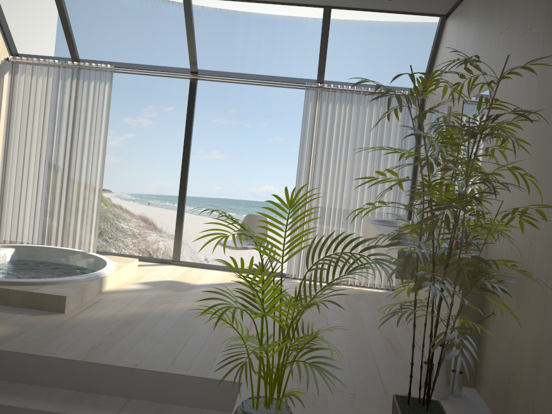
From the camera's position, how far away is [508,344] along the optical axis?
2950 millimetres

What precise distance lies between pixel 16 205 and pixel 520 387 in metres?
5.35

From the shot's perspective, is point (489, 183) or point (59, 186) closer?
point (489, 183)

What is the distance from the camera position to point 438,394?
3.20 m

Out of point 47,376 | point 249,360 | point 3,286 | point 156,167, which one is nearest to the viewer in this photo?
point 249,360

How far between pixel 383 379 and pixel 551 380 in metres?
1.15

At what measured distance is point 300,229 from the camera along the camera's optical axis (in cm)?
597

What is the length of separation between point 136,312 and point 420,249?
9.06 ft

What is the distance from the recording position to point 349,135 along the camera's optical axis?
5.81m

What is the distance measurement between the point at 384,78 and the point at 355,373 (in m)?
13.3

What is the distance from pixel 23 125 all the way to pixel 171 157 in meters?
9.96

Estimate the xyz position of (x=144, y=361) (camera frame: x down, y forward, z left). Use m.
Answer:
(0.89, 3.28, 0.76)

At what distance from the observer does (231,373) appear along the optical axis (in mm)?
3250

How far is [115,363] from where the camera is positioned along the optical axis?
3199 mm

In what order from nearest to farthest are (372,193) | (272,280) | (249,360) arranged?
(249,360) < (272,280) < (372,193)

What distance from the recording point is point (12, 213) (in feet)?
20.1

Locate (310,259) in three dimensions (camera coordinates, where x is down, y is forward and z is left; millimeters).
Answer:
(555, 6002, -369)

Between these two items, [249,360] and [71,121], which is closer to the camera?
[249,360]

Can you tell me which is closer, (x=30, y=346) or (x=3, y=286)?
(x=30, y=346)

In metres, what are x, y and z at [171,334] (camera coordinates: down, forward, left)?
(0.86, 3.81, 0.70)

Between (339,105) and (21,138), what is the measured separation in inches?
138

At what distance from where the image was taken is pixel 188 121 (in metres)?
6.06

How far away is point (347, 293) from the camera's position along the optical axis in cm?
566
